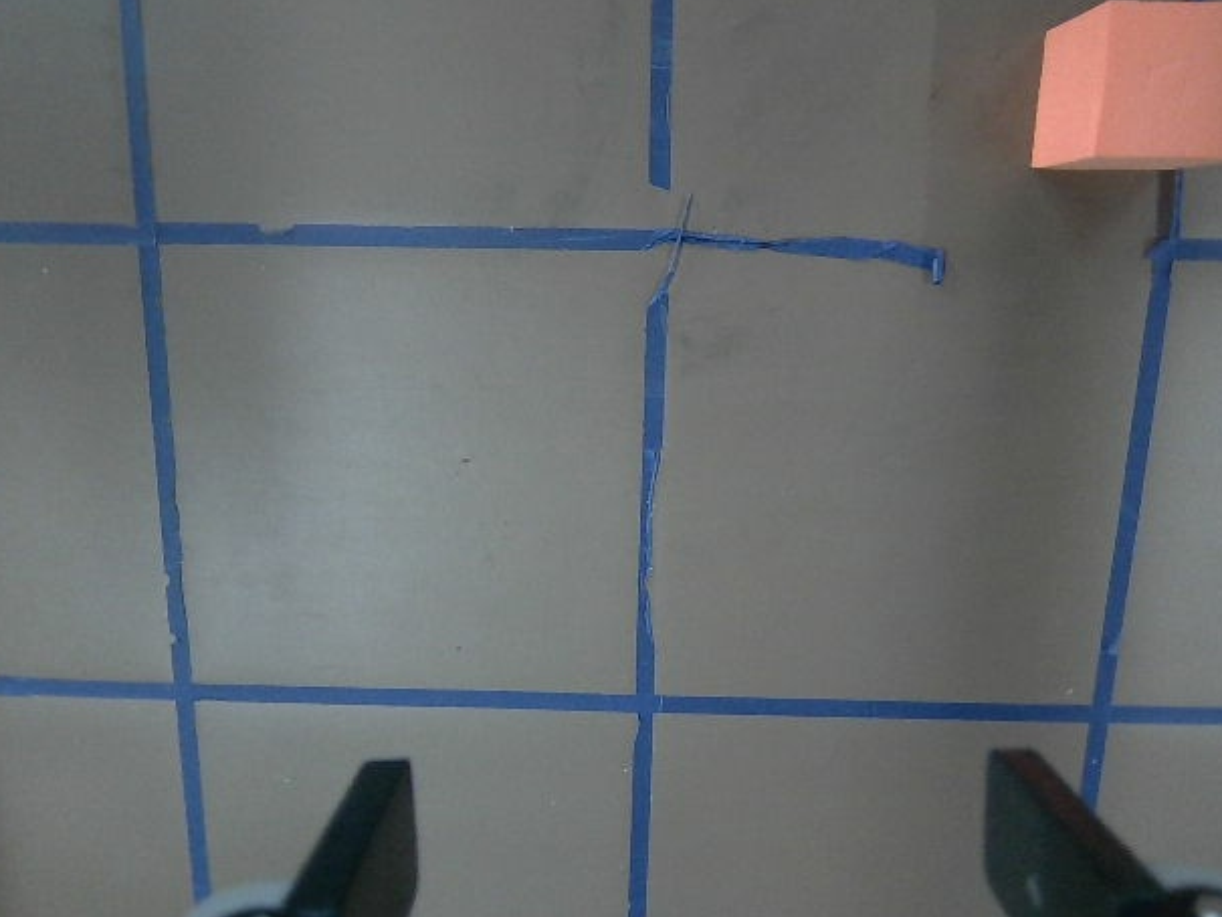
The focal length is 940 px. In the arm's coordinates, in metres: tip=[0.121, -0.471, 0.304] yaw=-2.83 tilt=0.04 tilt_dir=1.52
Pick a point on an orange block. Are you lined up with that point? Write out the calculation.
Orange block: at (1148, 81)
Going straight down, the gripper lands at: (663, 467)
Gap right in the image ~ 0.191 m
Gap up in the image ~ 0.162 m
Image right, in the arm's axes = (cos(yaw), sin(yaw)) = (cos(-2.83), sin(-2.83)) = (-0.952, -0.307)
Image up, in the arm's axes = (-sin(yaw), cos(yaw)) = (0.307, -0.952)
Move = gap right * image right + gap up * image up = 0.191 * (-0.952, -0.307) + 0.162 * (0.307, -0.952) = (-0.132, -0.213) m
New position = tip + move = (0.121, -0.471) + (-0.132, -0.213) = (-0.011, -0.684) m
Length of the move = sqrt((-0.132)**2 + (-0.213)**2) = 0.251 m
Lined up (within 0.02 m)? 0.251 >= 0.02, so no
